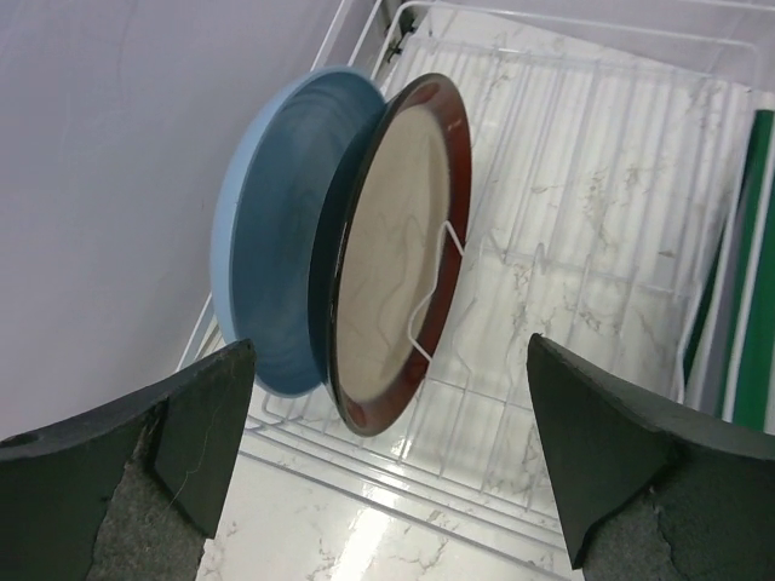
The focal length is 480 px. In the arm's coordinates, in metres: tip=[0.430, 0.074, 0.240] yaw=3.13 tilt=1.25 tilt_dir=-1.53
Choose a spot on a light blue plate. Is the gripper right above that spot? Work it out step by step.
Light blue plate: pixel (292, 148)
Spot straight below the gripper: (436, 421)
Offset right in the image ≈ -0.057 m
Offset up in the image ≈ 0.117 m
Image right, in the arm's axes = (cos(yaw), sin(yaw)) = (cos(3.13), sin(3.13)) = (-1.000, 0.012)
Image up, in the arm's axes = (-sin(yaw), cos(yaw)) = (-0.012, -1.000)
Move = offset right × image right + offset up × image up = -0.057 × (-1.000, 0.012) + 0.117 × (-0.012, -1.000) = (0.056, -0.118) m
Target = tip + move = (0.430, 0.074) + (0.056, -0.118) = (0.486, -0.044) m
Distance to move = √(0.056² + (-0.118)²) = 0.131 m
Lined up (within 0.02 m)? 0.131 ≥ 0.02, so no
